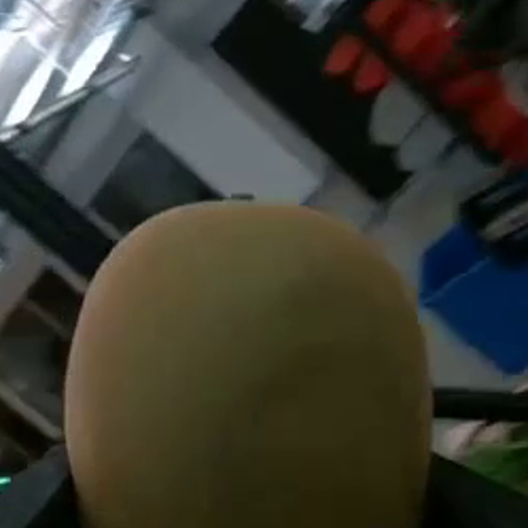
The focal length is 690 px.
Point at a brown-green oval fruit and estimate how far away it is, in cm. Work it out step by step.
Position in the image: (251, 391)
Opposite edges: (71, 462), (427, 462)
Span in pixels = 427 - 71 = 356 px
Actual span ≈ 4.6 cm
Distance = focal length × actual span / span in pixels = 690 × 4.6 / 356 = 8.9 cm
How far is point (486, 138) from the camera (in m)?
2.312
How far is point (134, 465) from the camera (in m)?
0.085
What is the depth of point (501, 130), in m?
2.261
